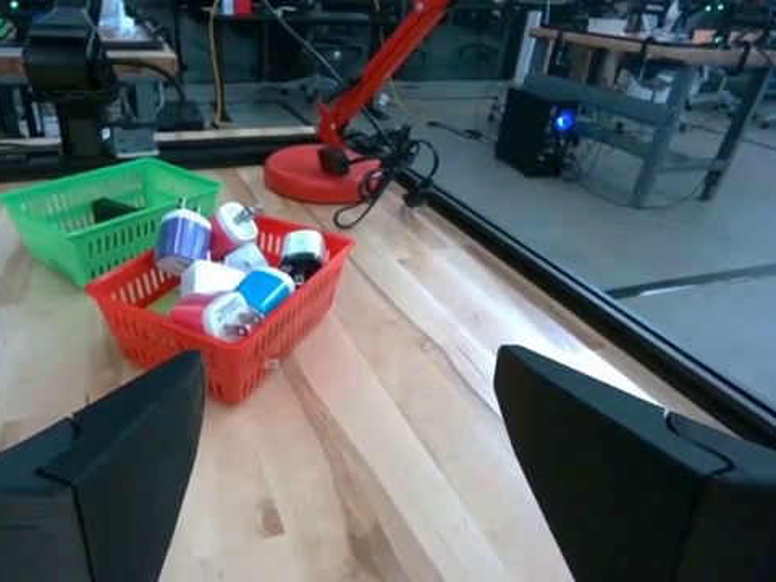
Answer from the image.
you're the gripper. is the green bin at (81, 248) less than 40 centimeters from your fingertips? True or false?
True
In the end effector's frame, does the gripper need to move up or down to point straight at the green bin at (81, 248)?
Down
